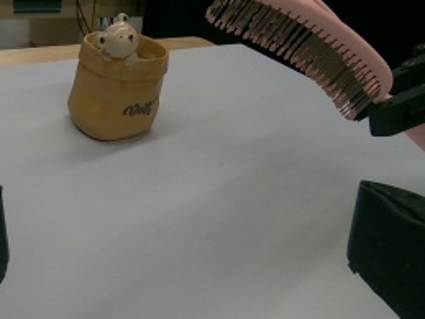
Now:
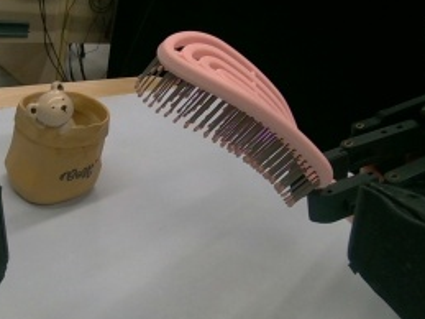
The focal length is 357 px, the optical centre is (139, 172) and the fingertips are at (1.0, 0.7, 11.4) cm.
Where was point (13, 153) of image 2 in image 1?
[77, 91]
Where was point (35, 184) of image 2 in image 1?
[99, 119]
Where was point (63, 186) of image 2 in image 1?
[125, 121]
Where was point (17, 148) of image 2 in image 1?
[81, 86]
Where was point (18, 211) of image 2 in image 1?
[82, 145]
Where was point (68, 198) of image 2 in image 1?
[128, 135]
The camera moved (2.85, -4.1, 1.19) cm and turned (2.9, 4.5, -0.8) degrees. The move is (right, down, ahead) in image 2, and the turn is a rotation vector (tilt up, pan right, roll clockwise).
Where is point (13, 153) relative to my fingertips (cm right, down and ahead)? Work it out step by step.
Same point in image 1: (77, 91)
Lens distortion: small
With the camera's turn undone = (77, 91) rotated by (-2.9, -4.5, 0.8) degrees = (49, 108)
Disparity in y = 108 − 153 = -45 px
Pixels from centre = 108 − 172 = -64 px
Depth = (focal length × move down − pixels from centre × move ahead) ÷ disparity = (357 × (-4.1) − (-64) × 1.19) ÷ (-45) = (-1463.7 − (-76.16)) ÷ (-45) = -1387.54 ÷ (-45) = 30.8 cm
Right of the camera = (x − centre x) × depth ÷ focal length = (13 − 139) × 30.8 ÷ 357 = -10.9 cm
Down from the camera = (y − centre y) × depth ÷ focal length = (153 − 172) × 30.8 ÷ 357 = -1.6 cm
Offset = (right, down, depth) − fingertips = (-10.9, -1.6, 30.8) − (1.0, 0.7, 11.4) = (-11.9, -2.3, 19.4) cm
Between the fingers? no
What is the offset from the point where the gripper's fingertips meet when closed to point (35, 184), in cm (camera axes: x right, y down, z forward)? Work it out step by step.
Same point in image 1: (99, 119)
Lens distortion: small
With the camera's turn undone = (99, 119) rotated by (-2.9, -4.5, 0.8) degrees = (71, 136)
Disparity in y = 136 − 184 = -48 px
Pixels from centre = 136 − 172 = -36 px
Depth = (focal length × move down − pixels from centre × move ahead) ÷ disparity = (357 × (-4.1) − (-36) × 1.19) ÷ (-48) = (-1463.7 − (-42.84)) ÷ (-48) = -1420.86 ÷ (-48) = 29.6 cm
Right of the camera = (x − centre x) × depth ÷ focal length = (35 − 139) × 29.6 ÷ 357 = -8.6 cm
Down from the camera = (y − centre y) × depth ÷ focal length = (184 − 172) × 29.6 ÷ 357 = 1.0 cm
Offset = (right, down, depth) − fingertips = (-8.6, 1.0, 29.6) − (1.0, 0.7, 11.4) = (-9.6, 0.3, 18.2) cm
Between the fingers? no
